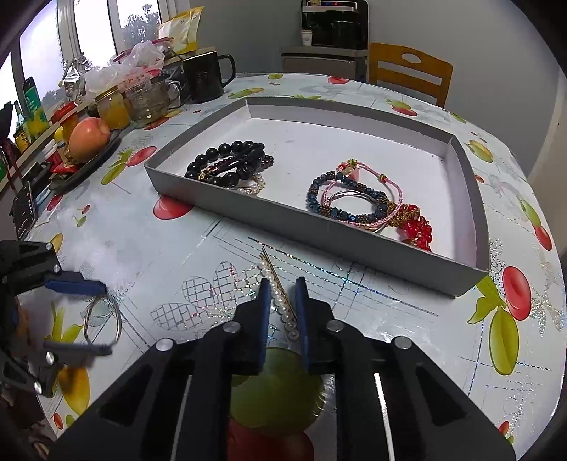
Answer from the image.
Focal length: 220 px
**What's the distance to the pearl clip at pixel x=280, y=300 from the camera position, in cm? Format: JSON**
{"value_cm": 12.6}

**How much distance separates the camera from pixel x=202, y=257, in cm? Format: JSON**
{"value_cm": 15.1}

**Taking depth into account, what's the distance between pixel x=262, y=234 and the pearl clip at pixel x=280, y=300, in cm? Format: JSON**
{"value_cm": 5.4}

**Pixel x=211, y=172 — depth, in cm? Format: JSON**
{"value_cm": 19.8}

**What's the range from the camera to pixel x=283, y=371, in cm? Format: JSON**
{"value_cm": 9.9}

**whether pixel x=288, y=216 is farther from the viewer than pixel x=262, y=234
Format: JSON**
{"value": false}

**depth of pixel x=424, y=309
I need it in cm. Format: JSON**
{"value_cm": 11.1}

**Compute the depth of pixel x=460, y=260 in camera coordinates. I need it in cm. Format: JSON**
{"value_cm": 11.9}

